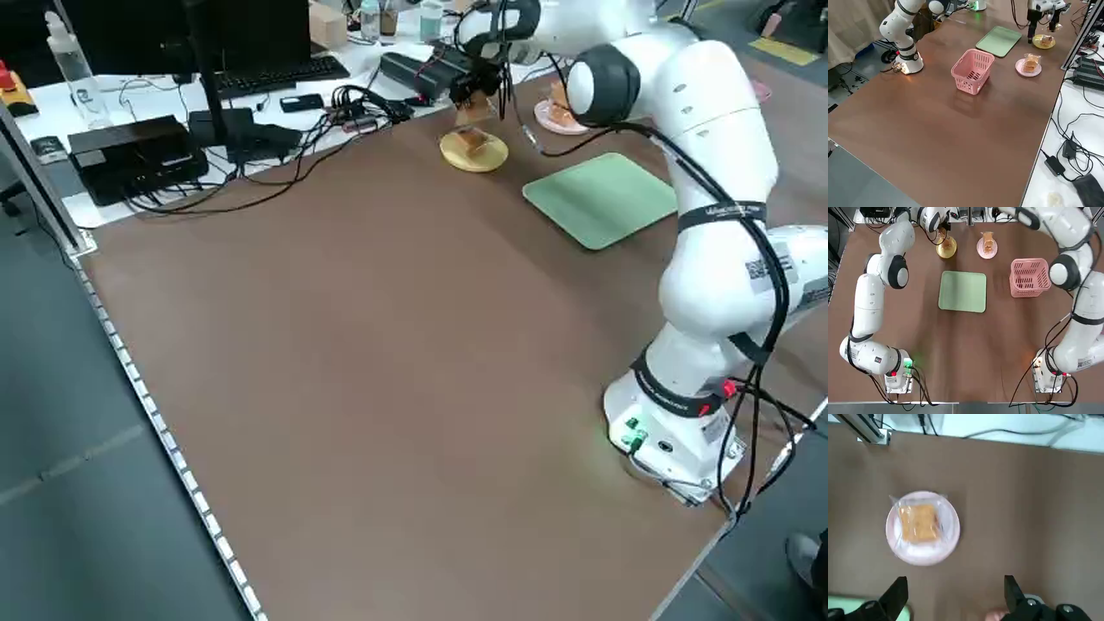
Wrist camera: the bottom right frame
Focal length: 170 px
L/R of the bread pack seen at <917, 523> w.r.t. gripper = left
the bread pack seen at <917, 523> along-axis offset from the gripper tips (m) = 0.20
